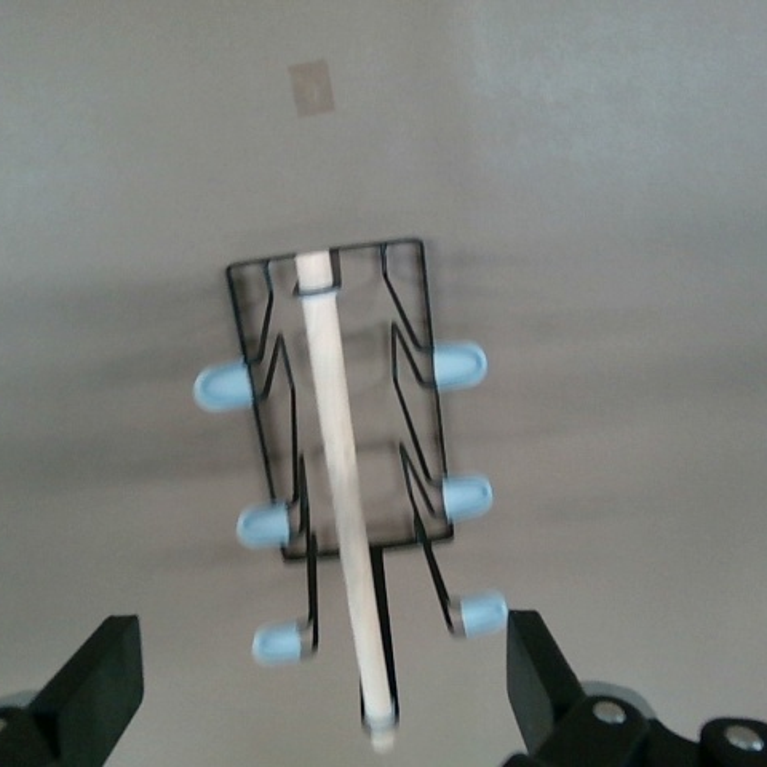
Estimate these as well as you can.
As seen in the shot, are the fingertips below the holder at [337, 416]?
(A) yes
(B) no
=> A
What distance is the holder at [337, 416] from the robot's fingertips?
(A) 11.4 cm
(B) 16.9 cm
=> A
